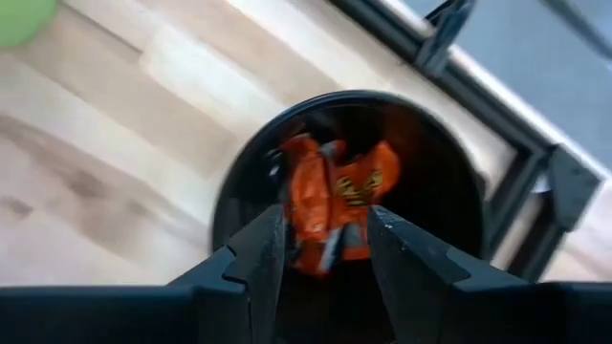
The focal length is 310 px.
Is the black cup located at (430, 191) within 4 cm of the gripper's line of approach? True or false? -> False.
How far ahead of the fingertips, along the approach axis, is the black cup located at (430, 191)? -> 9.0 cm.
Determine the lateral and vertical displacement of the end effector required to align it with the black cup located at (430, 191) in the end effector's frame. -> Right: 7.3 cm, down: 2.9 cm.
